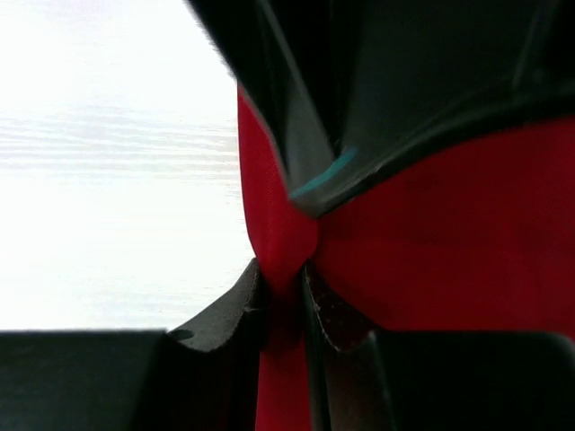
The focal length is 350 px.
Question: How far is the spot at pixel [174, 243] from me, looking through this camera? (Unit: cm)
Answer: It's 15.8 centimeters away.

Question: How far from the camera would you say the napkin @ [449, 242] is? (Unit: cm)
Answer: The napkin @ [449, 242] sits about 15.2 centimeters away.

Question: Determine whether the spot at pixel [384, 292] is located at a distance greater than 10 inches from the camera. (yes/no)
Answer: no

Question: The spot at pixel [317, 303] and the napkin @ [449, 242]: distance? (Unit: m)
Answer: Roughly 0.085 meters.

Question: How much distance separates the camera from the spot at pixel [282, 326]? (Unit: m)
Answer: Its depth is about 0.134 meters.

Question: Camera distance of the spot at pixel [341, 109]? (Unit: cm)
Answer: The camera is 6.8 centimeters from the spot at pixel [341, 109].

